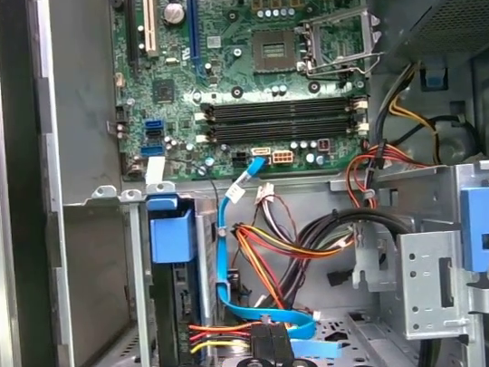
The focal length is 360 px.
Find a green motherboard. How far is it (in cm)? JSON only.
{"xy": [235, 71], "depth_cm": 34.9}
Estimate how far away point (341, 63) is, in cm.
33.6
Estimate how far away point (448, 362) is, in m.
0.21
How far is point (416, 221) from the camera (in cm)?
25.7
